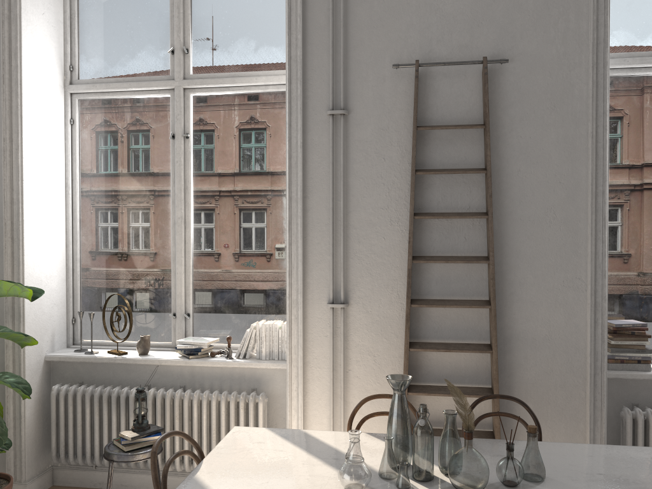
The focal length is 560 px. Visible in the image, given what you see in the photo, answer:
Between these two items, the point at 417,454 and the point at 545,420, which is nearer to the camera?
the point at 417,454

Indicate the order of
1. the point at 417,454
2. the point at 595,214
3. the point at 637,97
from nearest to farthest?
the point at 417,454, the point at 595,214, the point at 637,97

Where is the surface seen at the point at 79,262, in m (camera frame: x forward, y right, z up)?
(4.23, -1.85, -0.09)

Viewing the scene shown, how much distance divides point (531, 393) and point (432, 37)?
2.17 metres

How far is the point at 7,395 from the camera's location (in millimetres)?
3747

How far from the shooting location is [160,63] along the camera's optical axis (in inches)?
162

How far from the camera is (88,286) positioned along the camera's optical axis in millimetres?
4236

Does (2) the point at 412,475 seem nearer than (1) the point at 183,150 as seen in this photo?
Yes

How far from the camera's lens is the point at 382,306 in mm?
3401

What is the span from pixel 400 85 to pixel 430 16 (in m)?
0.43

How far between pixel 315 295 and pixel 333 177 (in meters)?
0.73

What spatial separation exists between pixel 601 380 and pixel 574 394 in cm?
17

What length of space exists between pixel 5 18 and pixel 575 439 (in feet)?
14.5

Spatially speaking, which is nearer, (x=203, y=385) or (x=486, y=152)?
(x=486, y=152)

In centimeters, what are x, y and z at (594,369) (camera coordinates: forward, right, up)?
(321, 153, -68)

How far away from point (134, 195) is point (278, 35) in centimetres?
156

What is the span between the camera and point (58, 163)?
4.12 m

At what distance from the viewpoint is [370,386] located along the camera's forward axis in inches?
135

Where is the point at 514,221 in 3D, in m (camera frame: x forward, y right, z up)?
(3.28, 1.10, 0.16)

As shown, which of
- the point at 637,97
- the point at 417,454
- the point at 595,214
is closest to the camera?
the point at 417,454

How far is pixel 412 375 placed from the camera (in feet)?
11.1

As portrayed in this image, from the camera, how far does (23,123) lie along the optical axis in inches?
147

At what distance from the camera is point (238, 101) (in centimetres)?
404
